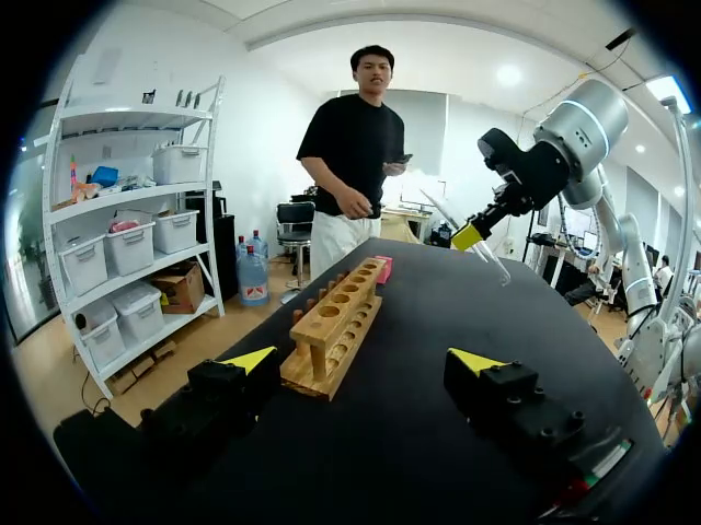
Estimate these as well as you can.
Give the pixel coordinates of a rack.
=> [334, 329]
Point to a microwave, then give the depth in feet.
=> I don't see the microwave anywhere in the frame.
Please tell me whether the point at [441, 452] or the point at [392, 398] is farther from the camera.
=> The point at [392, 398] is the farther one.
I'd like the distance from the camera to the point at [272, 249]. Measure in feet.
=> I'd say 9.1 feet.
